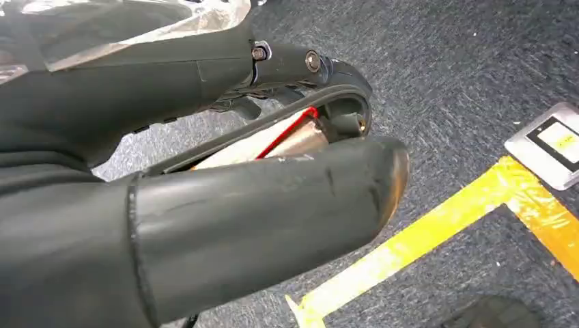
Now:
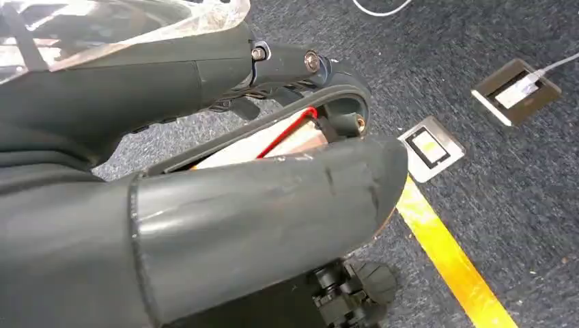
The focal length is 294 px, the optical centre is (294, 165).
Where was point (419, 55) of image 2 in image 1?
[533, 27]
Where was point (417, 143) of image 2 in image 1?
[546, 139]
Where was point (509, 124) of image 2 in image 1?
out of view
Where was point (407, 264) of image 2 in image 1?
[554, 302]
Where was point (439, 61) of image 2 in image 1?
[566, 30]
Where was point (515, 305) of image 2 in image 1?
out of view
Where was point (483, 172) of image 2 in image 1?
out of view
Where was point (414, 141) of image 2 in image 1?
[541, 136]
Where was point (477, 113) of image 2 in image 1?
out of view
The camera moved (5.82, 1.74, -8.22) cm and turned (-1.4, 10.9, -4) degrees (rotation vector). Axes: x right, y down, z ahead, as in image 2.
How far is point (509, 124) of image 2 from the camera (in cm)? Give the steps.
In image 1: out of view, so can't triangulate
Depth ≈ 58.8 cm
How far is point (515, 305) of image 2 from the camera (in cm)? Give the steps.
In image 1: out of view, so can't triangulate
Depth ≈ 50.5 cm
